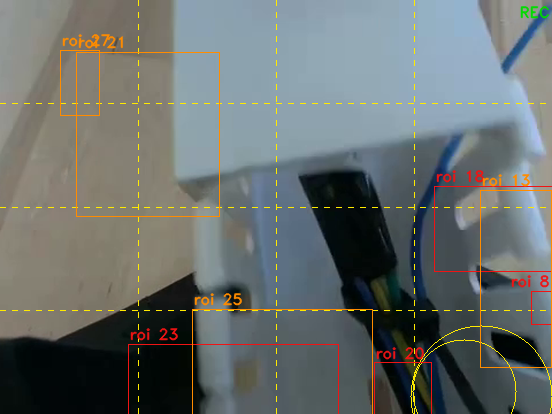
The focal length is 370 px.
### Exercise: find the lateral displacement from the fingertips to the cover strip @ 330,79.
Left: 0.6 cm

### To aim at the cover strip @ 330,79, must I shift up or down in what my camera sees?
Up

